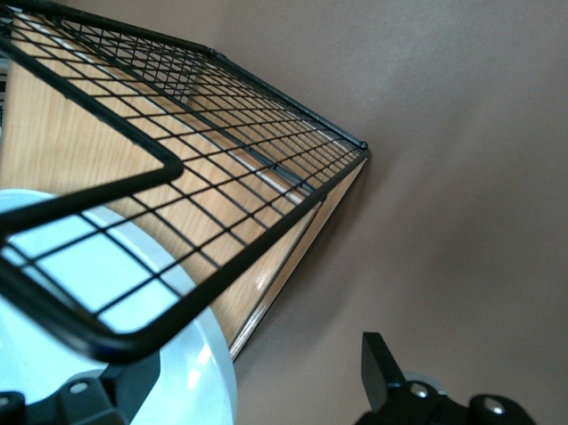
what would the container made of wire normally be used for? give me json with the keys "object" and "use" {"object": "wire basket", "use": "holding and organizing items"}
Which one is less deep in the scene, pixel (296, 54) or the plate at (89, 266)? The plate at (89, 266)
which is deeper pixel (505, 37) or pixel (530, 341) Pixel (530, 341)
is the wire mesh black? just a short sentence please yes, the wire mesh is black.
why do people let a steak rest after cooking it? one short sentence resting helps the meat hold on to its juices when you cut it.
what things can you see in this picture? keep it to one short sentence there's a black wire basket, a shiny pale blue round plate-like thing, a wood-grain surface, a plain greyish-brown background and black gripper parts.
